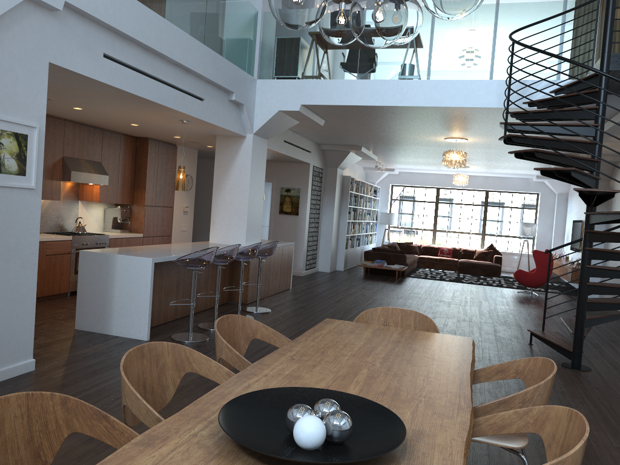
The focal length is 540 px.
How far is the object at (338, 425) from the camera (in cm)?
166.6
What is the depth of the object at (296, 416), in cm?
171.2
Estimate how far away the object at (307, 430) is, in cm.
161.3
